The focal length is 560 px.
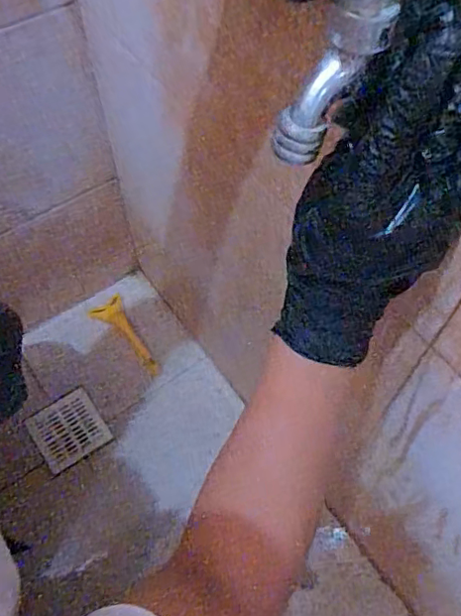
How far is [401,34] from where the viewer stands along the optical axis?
230 mm

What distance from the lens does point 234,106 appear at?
0.73m

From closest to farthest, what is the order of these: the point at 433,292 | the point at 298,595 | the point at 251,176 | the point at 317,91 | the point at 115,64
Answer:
the point at 317,91 → the point at 433,292 → the point at 115,64 → the point at 298,595 → the point at 251,176

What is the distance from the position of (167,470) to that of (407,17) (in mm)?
666

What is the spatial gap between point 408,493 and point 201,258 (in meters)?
0.49

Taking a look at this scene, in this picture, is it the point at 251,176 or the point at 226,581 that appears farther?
the point at 251,176

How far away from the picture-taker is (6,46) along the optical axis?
0.56 meters

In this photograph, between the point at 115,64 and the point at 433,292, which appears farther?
the point at 115,64

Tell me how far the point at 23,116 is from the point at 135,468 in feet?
1.55

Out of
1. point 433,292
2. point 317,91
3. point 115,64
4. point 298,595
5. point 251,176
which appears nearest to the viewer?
point 317,91

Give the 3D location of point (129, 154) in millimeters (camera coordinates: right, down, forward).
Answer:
(-132, -200, 737)

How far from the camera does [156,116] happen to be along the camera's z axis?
71.9 cm

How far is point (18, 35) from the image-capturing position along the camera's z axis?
21.80 inches

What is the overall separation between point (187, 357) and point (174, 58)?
418mm

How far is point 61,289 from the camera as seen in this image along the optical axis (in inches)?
32.39

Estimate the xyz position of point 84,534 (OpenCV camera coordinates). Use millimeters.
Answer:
(-190, 295, 722)

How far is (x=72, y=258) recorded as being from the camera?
79.5cm

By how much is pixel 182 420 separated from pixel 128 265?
0.26 m

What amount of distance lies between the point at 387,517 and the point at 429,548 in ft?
0.19

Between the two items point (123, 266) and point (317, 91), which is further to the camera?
point (123, 266)

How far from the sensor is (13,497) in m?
0.75

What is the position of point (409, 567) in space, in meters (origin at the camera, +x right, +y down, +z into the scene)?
(0.209, 0.303, 0.637)

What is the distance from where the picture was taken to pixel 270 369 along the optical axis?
820mm
